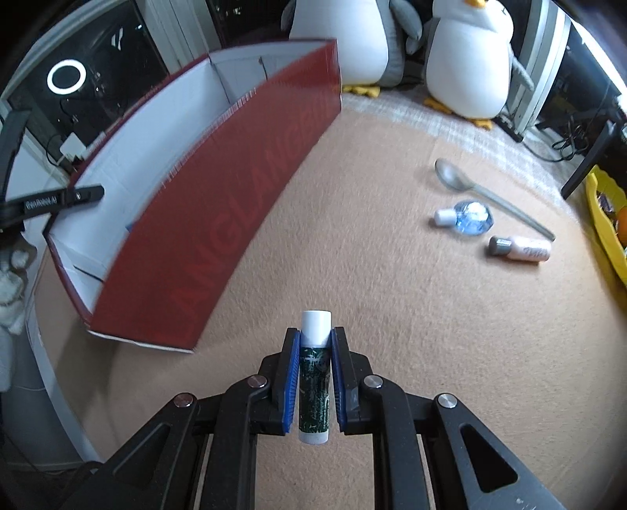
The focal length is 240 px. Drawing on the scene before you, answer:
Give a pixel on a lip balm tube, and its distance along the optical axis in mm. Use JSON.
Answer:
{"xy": [314, 377], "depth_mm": 103}

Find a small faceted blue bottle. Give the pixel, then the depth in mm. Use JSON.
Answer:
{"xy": [468, 218], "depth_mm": 172}

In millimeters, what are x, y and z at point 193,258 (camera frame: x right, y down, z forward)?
(-75, -9, 138)

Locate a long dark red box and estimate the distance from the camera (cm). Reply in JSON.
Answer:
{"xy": [220, 204], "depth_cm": 14.2}

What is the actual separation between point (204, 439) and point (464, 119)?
1.342 feet

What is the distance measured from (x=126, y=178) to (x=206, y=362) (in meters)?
0.232

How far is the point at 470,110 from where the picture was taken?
0.217 m

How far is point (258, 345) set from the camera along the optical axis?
0.167 metres

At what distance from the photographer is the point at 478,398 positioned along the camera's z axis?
0.437 ft

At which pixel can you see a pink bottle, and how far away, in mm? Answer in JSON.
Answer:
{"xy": [521, 248], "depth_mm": 151}

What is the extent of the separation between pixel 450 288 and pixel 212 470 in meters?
0.184

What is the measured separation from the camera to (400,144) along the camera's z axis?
0.224 m

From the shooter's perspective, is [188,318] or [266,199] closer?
[188,318]

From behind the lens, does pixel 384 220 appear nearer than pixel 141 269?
No

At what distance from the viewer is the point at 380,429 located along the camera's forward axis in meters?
0.056

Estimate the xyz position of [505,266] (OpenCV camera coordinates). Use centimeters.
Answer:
(16.8, -0.6, 16.6)

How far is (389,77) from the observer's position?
244 millimetres

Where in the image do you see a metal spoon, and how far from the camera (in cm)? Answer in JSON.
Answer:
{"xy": [482, 192], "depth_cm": 19.0}

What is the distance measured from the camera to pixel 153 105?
0.185 m

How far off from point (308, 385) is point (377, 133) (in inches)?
10.07

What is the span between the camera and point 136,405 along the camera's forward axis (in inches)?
6.05

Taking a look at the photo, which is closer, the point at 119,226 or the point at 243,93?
the point at 119,226

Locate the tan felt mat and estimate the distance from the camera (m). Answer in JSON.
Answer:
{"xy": [392, 314], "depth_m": 0.165}
